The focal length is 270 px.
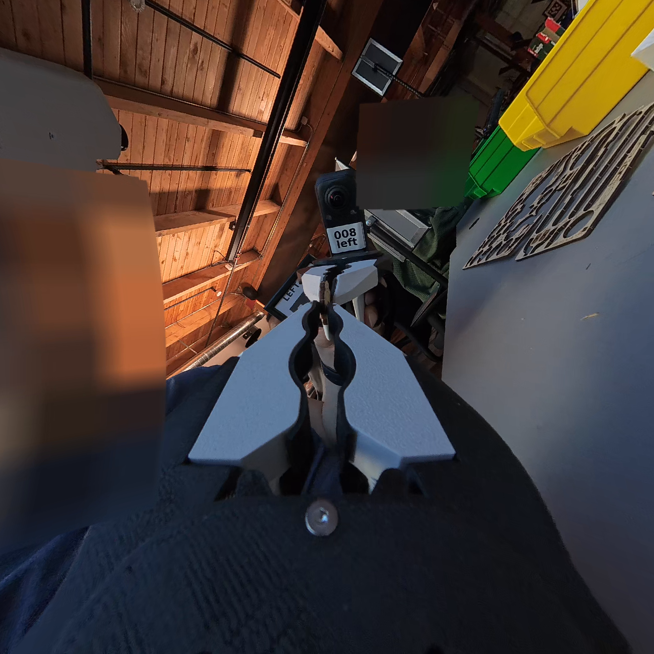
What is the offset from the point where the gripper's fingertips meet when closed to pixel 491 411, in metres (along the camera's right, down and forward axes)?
(0.115, 0.072, 0.036)

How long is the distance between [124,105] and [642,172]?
3.058 meters

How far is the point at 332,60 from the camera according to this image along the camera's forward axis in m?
4.186

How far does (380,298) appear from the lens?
0.268 m

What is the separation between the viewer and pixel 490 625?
0.039 metres

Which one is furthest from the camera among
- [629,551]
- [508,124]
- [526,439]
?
[508,124]

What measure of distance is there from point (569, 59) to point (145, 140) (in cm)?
348.9

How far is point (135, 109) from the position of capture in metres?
2.187

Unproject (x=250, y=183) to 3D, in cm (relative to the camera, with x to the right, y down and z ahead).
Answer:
(-111.3, -209.8, 401.0)

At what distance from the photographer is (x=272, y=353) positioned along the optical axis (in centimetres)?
9.7

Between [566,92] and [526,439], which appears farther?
[566,92]

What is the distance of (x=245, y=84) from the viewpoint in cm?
328.9

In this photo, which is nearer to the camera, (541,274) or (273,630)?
(273,630)

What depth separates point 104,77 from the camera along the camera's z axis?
2.138 m

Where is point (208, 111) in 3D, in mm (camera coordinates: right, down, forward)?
(-1297, -2354, 2998)

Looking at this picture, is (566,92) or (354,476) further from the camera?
(566,92)

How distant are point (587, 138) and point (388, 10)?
17.508ft

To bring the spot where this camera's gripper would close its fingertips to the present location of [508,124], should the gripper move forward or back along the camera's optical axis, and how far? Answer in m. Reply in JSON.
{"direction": "forward", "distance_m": 0.373}

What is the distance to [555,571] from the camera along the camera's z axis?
4.7 cm

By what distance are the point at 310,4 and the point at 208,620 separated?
14.669 ft

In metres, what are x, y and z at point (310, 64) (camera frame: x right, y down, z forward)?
(-0.246, -3.833, 4.002)

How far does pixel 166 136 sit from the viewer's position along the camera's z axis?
9.353ft

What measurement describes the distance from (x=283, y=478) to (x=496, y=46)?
294.76 inches

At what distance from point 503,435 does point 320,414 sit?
26.9 centimetres

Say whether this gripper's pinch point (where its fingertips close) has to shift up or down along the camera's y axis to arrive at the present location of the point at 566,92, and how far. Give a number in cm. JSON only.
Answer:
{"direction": "up", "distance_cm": 28.6}

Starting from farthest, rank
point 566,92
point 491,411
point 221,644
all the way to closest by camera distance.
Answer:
point 566,92 → point 491,411 → point 221,644

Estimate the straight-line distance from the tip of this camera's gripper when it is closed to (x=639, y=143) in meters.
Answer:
0.303
